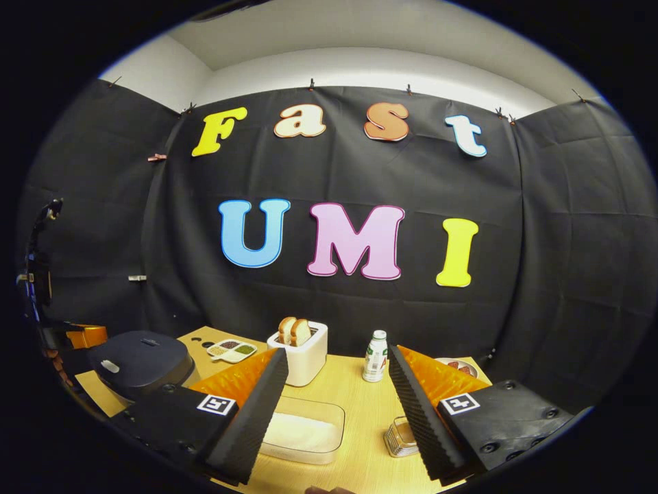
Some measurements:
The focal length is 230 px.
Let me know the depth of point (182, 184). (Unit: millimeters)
803 millimetres
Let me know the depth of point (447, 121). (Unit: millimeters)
772 millimetres
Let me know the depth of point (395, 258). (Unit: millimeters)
790 millimetres
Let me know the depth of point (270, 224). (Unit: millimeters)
836 millimetres
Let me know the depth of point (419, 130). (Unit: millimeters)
792 millimetres
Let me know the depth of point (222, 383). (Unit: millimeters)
83 millimetres
